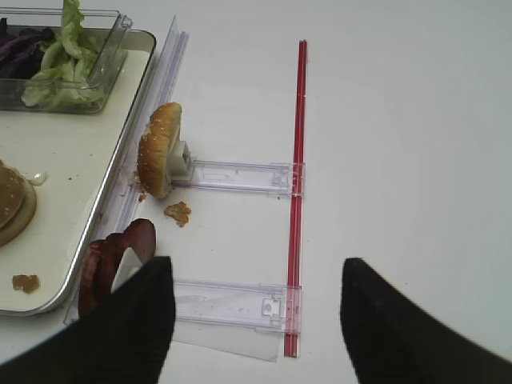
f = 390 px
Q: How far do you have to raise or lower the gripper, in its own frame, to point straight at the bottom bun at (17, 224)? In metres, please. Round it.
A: It's 0.10 metres down.
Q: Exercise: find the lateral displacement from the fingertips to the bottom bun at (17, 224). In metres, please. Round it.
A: Approximately 0.22 metres left.
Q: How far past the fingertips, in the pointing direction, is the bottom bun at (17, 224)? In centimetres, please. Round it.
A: The bottom bun at (17, 224) is 22 centimetres ahead.
